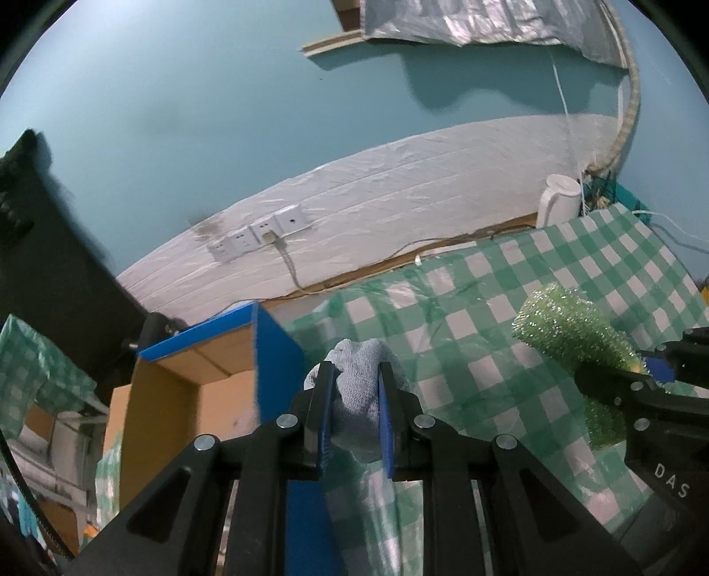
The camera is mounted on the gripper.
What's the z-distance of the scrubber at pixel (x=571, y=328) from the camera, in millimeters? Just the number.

111

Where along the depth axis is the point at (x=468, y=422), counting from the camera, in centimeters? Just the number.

24

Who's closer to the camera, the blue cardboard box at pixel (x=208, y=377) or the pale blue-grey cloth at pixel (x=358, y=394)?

pale blue-grey cloth

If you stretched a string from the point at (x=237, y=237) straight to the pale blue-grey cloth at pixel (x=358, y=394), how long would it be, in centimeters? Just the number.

80

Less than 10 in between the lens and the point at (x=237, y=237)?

no

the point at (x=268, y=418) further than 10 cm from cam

yes

